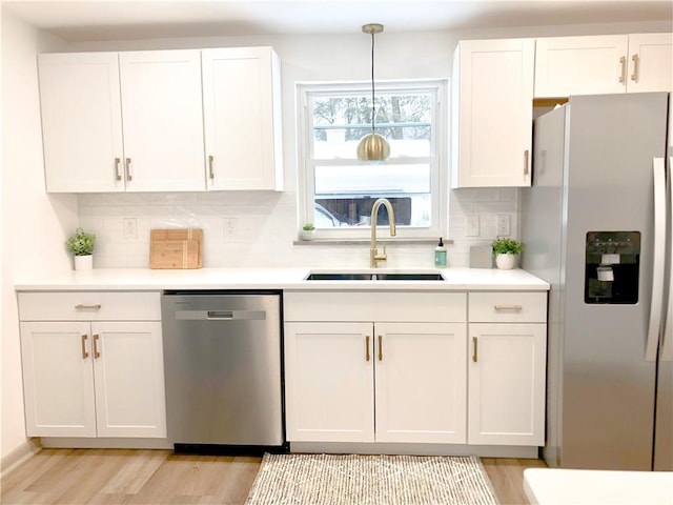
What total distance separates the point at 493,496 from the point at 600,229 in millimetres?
1256

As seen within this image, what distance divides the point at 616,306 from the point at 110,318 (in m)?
2.41

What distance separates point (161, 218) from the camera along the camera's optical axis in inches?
123

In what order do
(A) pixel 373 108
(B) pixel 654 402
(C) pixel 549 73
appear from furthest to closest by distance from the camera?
(A) pixel 373 108, (C) pixel 549 73, (B) pixel 654 402

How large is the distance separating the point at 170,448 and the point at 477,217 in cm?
218

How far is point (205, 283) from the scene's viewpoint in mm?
2459

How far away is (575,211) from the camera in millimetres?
2113

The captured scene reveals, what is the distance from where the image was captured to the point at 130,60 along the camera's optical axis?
2.71 meters

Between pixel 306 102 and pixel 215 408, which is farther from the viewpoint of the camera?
pixel 306 102

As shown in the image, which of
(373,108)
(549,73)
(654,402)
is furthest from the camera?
(373,108)

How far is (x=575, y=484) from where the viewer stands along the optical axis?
0.86 meters

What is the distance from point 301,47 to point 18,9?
1.47 meters

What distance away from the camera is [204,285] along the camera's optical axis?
96.7 inches

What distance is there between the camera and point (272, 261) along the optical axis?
122 inches

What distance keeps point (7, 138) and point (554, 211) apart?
2735 mm

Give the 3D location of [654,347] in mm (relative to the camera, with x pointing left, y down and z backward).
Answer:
(-1365, 408, -2115)

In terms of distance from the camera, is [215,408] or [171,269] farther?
[171,269]

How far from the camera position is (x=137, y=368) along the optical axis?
254 cm

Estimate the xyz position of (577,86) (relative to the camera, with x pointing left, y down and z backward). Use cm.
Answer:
(-125, -86, -256)

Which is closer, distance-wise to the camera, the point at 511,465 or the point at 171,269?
the point at 511,465

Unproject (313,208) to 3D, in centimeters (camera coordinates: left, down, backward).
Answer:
(15, -28, -318)

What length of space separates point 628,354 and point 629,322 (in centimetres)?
14

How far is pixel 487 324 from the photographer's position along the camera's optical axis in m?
2.39
